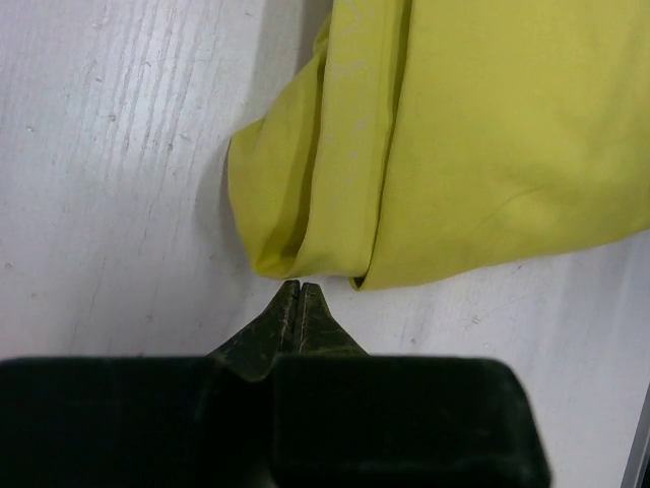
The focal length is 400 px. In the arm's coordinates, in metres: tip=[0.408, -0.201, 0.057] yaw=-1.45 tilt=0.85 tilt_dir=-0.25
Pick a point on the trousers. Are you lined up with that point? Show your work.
Trousers: pixel (488, 142)
Where the gripper would land if it went straight down: (274, 275)
Gap right in the image: about 0.086 m
Gap up in the image: about 0.059 m
Image right, in the arm's axes = (cos(yaw), sin(yaw)) = (cos(-1.45), sin(-1.45)) = (0.121, -0.993)
Image up, in the arm's axes = (-sin(yaw), cos(yaw)) = (0.993, 0.121)
Move = gap right * image right + gap up * image up = 0.086 * (0.121, -0.993) + 0.059 * (0.993, 0.121) = (0.069, -0.078) m
Goal = tip + move = (0.408, -0.201) + (0.069, -0.078) = (0.477, -0.279) m
Length of the move = sqrt(0.069^2 + (-0.078)^2) = 0.104 m
Lined up (within 0.02 m)? 0.104 >= 0.02, so no
